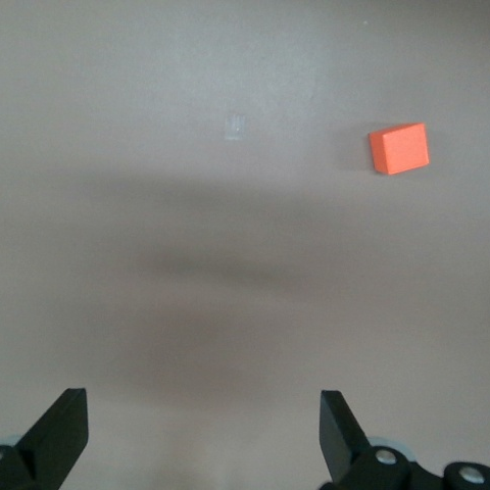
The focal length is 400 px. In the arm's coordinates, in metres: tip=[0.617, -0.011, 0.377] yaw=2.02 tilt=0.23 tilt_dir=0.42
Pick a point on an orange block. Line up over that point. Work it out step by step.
Orange block: at (400, 150)
Where the gripper would land: (222, 206)
Error right in the image ≈ 0.211 m
Error up in the image ≈ 0.072 m
Image right, in the arm's axes = (cos(yaw), sin(yaw)) = (cos(2.02), sin(2.02)) = (-0.434, 0.901)
Image up, in the arm's axes = (-sin(yaw), cos(yaw)) = (-0.901, -0.434)
Move = error right · image right + error up · image up = 0.211 · (-0.434, 0.901) + 0.072 · (-0.901, -0.434) = (-0.156, 0.159) m
Target = tip + move = (0.617, -0.011) + (-0.156, 0.159) = (0.461, 0.148) m
Length of the move = √((-0.156)² + 0.159²) = 0.223 m
Lined up to begin with (within 0.02 m)? 0.223 ≥ 0.02, so no
